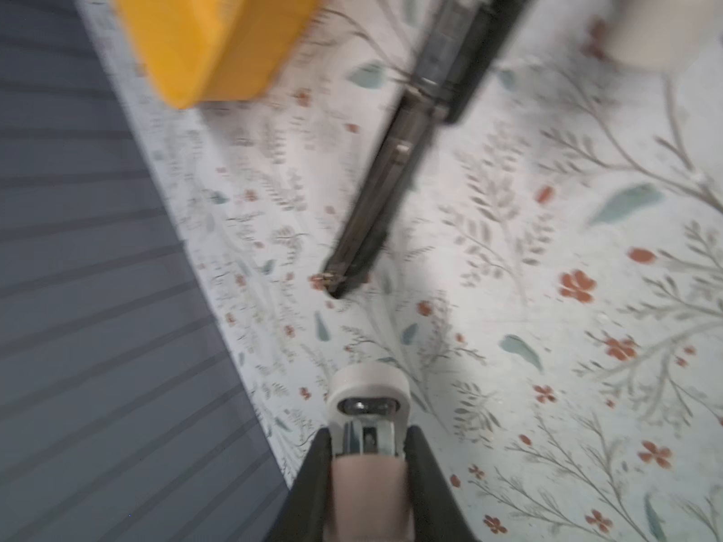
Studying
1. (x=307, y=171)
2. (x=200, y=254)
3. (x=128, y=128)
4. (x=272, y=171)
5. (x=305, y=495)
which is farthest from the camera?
(x=128, y=128)

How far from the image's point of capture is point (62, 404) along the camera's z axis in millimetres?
352

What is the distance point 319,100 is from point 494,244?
0.512 feet

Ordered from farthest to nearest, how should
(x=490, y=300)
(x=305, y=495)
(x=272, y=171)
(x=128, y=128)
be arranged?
(x=128, y=128) > (x=272, y=171) > (x=490, y=300) > (x=305, y=495)

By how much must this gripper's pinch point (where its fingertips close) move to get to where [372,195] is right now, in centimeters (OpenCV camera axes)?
(0.6, -9.4, 9.3)

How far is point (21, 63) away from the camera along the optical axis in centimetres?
39.2

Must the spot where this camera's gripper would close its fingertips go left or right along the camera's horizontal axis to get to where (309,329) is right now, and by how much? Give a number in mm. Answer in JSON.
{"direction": "left", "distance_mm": 54}

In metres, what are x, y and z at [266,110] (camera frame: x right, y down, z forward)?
(-0.081, -0.127, 0.260)

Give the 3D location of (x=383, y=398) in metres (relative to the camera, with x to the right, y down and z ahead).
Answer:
(0.007, 0.036, 0.092)

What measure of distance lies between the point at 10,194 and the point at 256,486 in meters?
0.482

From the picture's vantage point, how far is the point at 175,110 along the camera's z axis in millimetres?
345

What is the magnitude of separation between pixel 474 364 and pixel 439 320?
36 mm

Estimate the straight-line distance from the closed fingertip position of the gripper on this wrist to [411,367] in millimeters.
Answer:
156

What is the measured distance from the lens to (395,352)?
0.249 metres

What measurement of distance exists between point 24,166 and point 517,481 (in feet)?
1.966

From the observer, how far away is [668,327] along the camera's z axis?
14.0cm

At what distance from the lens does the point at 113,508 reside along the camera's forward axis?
1.188 ft

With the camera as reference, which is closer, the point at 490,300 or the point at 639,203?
the point at 639,203

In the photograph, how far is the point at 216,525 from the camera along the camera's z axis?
1.410 feet

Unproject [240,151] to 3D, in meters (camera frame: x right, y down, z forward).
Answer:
(-0.117, -0.108, 0.296)

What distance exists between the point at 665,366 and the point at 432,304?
122 mm

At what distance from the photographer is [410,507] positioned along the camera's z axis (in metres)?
0.075

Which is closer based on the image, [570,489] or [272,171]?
[570,489]

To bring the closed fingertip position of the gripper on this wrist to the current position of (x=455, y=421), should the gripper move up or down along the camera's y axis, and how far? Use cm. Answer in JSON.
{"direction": "down", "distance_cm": 5.7}

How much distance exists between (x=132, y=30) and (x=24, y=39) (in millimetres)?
330

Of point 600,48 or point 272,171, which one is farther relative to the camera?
point 272,171

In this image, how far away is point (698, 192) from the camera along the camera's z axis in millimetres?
122
